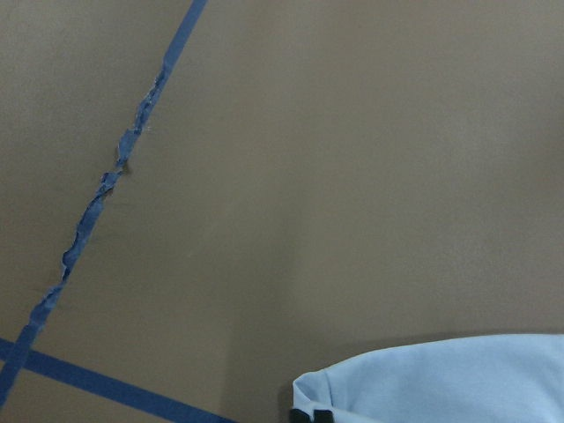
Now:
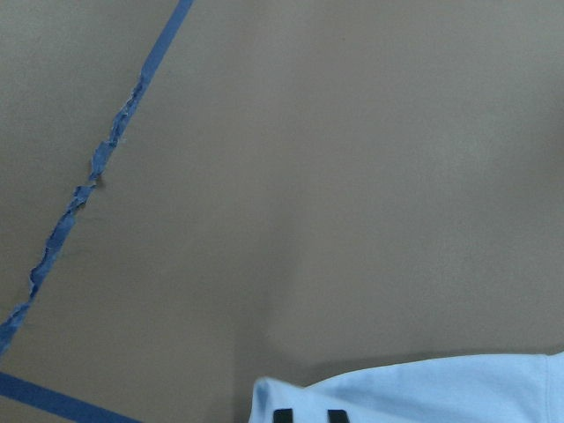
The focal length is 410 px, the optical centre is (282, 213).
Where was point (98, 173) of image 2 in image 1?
[124, 159]
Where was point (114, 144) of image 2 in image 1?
[138, 132]
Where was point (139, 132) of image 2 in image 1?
[163, 120]
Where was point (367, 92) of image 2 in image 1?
[386, 78]
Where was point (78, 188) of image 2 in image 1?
[106, 174]
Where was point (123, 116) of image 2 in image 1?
[147, 104]
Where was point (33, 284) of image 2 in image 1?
[65, 267]
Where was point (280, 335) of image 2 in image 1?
[304, 315]
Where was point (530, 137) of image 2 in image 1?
[548, 120]
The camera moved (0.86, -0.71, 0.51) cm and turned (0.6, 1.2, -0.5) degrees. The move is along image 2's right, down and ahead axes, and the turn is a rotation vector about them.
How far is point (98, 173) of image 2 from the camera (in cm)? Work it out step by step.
In image 1: (124, 159)
Lens distortion: small
With the camera's turn undone = (124, 159) rotated by (-0.6, -1.2, 0.5) degrees = (115, 162)
Parallax in x = 115 - 98 = 17 px
Pixels from centre = 115 - 282 = -167 px
Depth = (focal length * move right - pixels from centre * move ahead) / parallax = (410 * 0.86 - (-167) * 0.51) / 17 = (352.6 - (-85.17)) / 17 = 437.77 / 17 = 25.8 cm
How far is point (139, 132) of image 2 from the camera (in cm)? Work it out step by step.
In image 1: (163, 120)
Lens distortion: small
With the camera's turn undone = (163, 120) rotated by (-0.6, -1.2, 0.5) degrees = (155, 123)
Parallax in x = 155 - 139 = 16 px
Pixels from centre = 155 - 282 = -127 px
Depth = (focal length * move right - pixels from centre * move ahead) / parallax = (410 * 0.86 - (-127) * 0.51) / 16 = (352.6 - (-64.77)) / 16 = 417.37 / 16 = 26.1 cm
